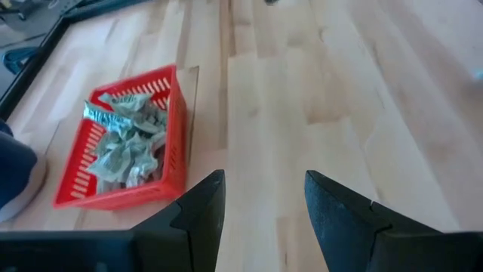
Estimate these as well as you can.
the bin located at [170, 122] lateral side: left
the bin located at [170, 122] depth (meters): 0.23
